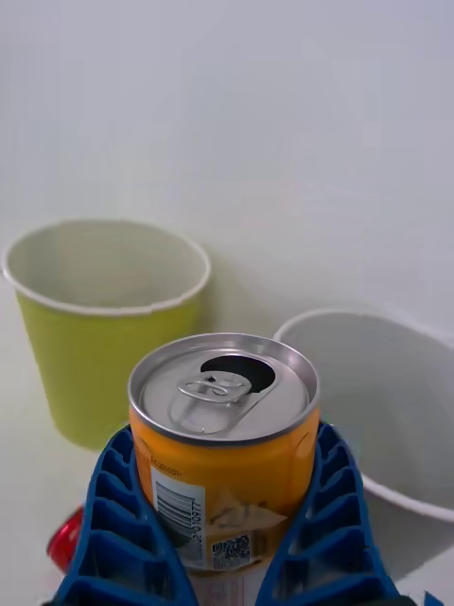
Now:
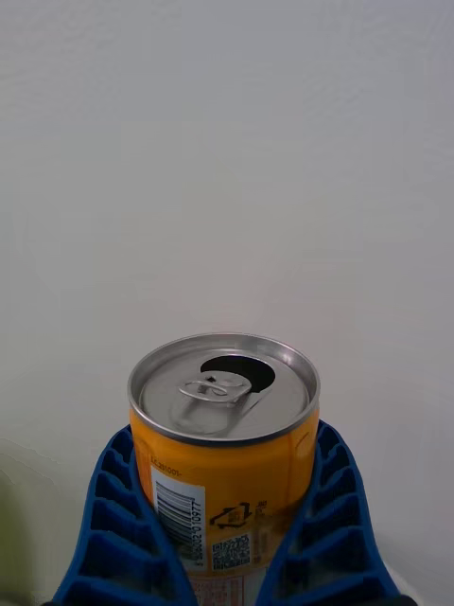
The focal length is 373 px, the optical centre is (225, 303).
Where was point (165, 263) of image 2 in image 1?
[390, 151]
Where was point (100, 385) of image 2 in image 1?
[315, 227]
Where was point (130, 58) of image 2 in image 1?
[415, 15]
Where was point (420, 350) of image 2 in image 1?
out of view
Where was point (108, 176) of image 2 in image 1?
[371, 90]
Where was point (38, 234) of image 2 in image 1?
[308, 122]
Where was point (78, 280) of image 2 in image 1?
[326, 155]
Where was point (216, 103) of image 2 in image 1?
out of view
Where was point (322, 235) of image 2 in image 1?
out of view
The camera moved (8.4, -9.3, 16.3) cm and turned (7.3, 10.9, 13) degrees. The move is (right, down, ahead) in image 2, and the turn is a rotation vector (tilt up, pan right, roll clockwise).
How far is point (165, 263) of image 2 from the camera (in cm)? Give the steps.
In image 1: (390, 151)
Lens distortion: small
Without the rotation = (390, 151) rotated by (-7.3, -10.9, -13) degrees = (277, 188)
Disparity in x = 277 − 165 = 112 px
Pixels from centre = 277 − 225 = 52 px
Depth = (focal length × move right − pixels from centre × move ahead) / disparity = (373 × 8.4 − 52 × 16.3) / 112 = (3133.2 − 847.6) / 112 = 2285.6 / 112 = 20.4 cm
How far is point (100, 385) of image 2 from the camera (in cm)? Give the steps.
In image 1: (315, 227)
Lens distortion: small
Without the rotation = (315, 227) rotated by (-7.3, -10.9, -13) degrees = (229, 267)
Disparity in x = 229 − 100 = 129 px
Pixels from centre = 229 − 225 = 4 px
Depth = (focal length × move right − pixels from centre × move ahead) / disparity = (373 × 8.4 − 4 × 16.3) / 129 = (3133.2 − 65.2) / 129 = 3068 / 129 = 23.8 cm
